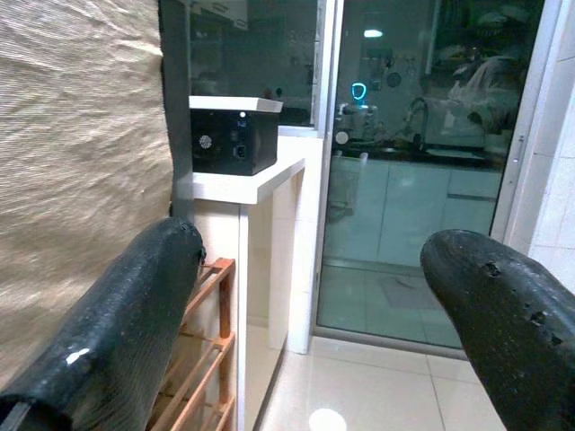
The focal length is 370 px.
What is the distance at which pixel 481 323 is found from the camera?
0.076 meters

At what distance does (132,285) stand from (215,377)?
77.4 centimetres

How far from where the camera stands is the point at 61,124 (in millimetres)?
311

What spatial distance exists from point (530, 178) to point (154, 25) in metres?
0.960

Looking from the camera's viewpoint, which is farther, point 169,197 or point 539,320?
point 169,197

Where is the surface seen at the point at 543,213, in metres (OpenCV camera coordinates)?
(0.654, -0.003, 0.907)

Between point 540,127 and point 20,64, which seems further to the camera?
point 540,127

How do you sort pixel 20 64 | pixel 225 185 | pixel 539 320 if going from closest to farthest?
pixel 539 320 → pixel 20 64 → pixel 225 185

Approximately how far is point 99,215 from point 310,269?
2.839ft

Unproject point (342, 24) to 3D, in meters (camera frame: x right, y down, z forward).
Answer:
(0.166, -0.547, 1.032)

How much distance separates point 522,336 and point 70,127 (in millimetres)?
359

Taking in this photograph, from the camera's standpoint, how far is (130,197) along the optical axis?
40.4cm

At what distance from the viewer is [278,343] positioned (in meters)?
1.091

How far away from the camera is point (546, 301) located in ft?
0.205

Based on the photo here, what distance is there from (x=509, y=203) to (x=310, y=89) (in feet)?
2.094

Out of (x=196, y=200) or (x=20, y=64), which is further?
(x=196, y=200)

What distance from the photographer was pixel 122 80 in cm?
38.0

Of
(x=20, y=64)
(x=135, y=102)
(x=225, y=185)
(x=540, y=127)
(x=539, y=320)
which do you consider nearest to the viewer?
(x=539, y=320)

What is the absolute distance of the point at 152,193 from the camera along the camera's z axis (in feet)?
1.455

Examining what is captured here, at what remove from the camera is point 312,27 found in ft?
3.280

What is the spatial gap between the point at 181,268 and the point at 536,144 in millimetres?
1093

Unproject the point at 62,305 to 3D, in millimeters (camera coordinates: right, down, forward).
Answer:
(-202, 83, 328)

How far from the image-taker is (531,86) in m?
0.920
